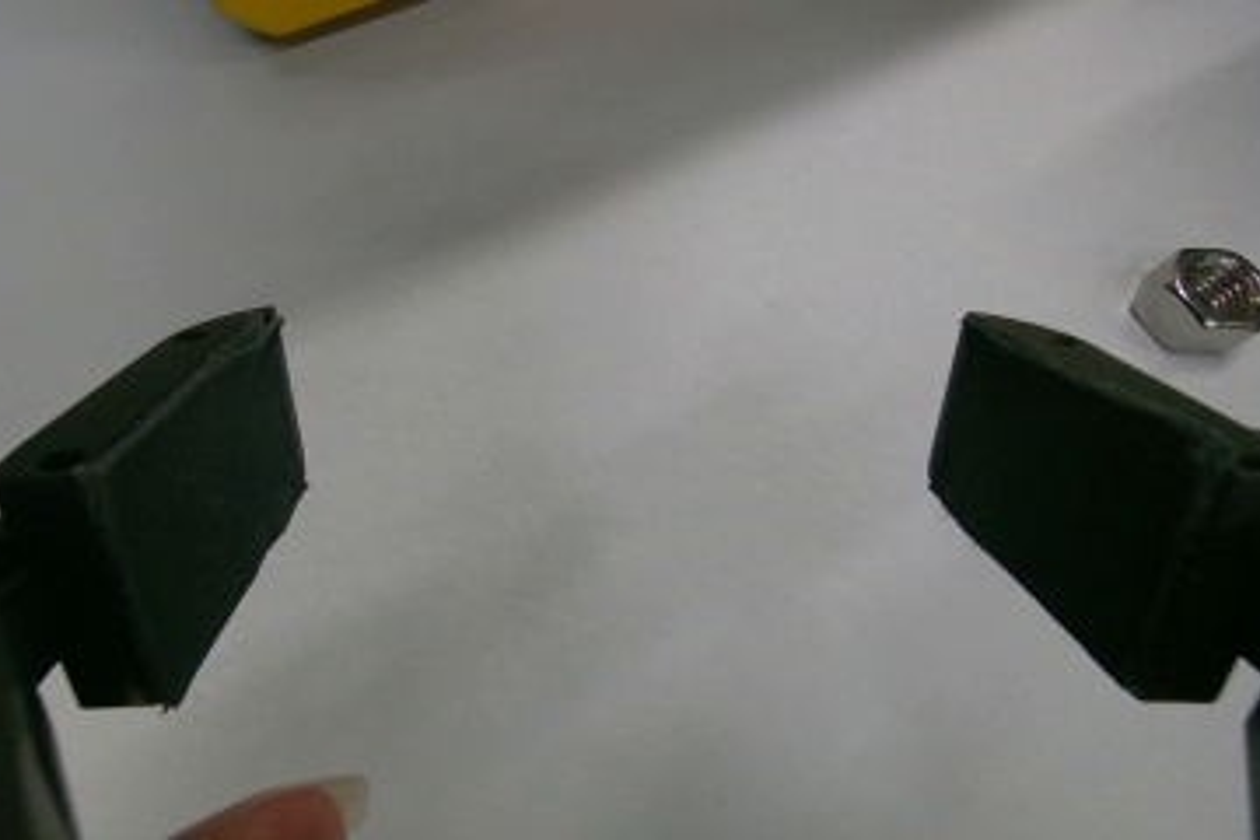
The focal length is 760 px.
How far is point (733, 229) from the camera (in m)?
0.182
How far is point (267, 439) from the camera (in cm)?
8.9
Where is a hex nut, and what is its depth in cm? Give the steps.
Pixel: (1205, 295)
Edges: (1202, 250), (1202, 351)
Span in the image = 351 - 250 = 101 px
True span ≈ 2.2 cm
Depth = focal length × true span / span in the image = 760 × 2.2 / 101 = 16.6 cm
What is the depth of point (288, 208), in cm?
18.2
